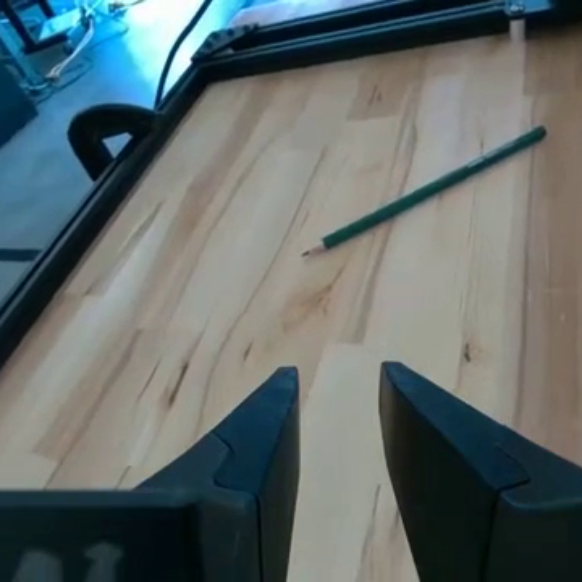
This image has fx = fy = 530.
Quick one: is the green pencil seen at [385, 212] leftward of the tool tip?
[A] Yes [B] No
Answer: B
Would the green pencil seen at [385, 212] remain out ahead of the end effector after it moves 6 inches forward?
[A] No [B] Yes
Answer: B
